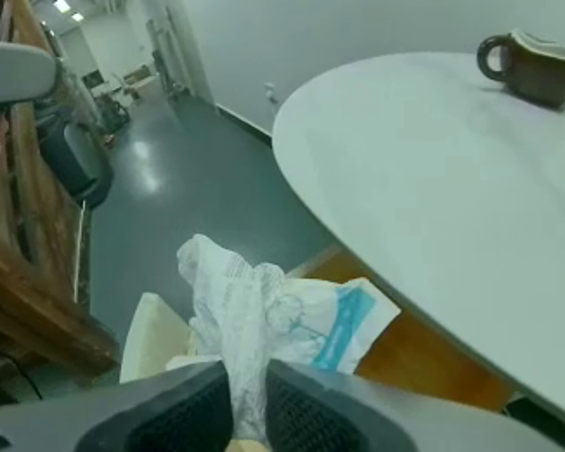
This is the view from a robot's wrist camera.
Measured from the camera, the closer of the point at (300,224) and the point at (165,49) is the point at (300,224).
Measured from the camera, the closer of the point at (373,205) and the point at (122,130) is the point at (373,205).
Looking at the point at (243,387) and the point at (248,132), the camera sits closer to the point at (243,387).
The estimated depth of the point at (226,426) from the camera is 0.09 meters.
